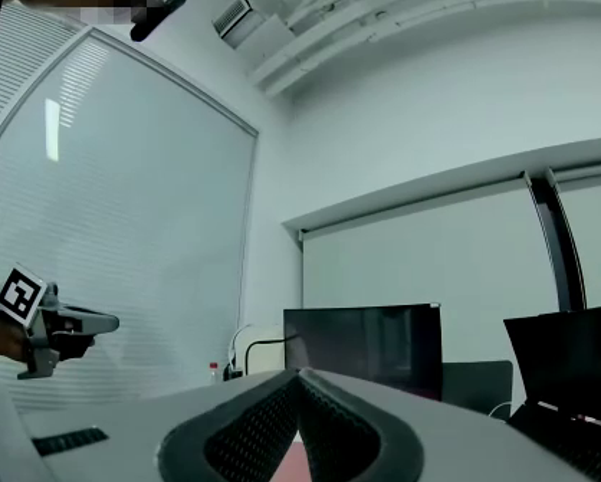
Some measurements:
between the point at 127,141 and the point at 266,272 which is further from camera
The point at 266,272
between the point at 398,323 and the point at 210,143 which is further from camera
The point at 210,143
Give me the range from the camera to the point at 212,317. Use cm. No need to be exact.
89 cm
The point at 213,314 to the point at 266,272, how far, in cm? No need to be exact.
39 cm
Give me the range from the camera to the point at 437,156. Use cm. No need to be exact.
90 cm
